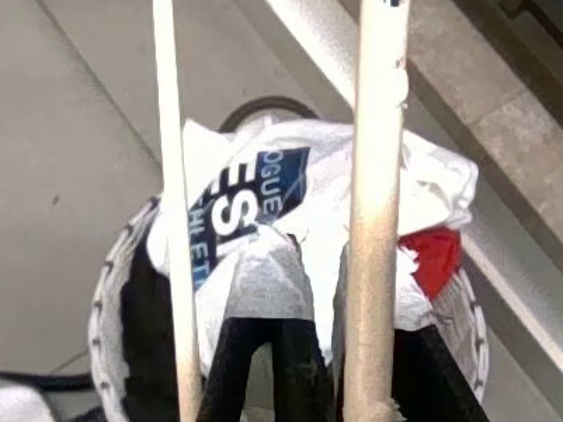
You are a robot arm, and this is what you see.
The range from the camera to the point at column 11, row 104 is 1.3 meters.
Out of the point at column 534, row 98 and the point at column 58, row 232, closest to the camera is the point at column 534, row 98.
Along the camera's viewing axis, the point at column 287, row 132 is 0.8 meters out.
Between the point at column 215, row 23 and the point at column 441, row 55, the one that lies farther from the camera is the point at column 215, row 23.
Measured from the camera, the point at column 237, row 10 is 1.4 meters away.
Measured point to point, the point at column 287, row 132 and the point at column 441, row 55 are 0.3 meters apart.
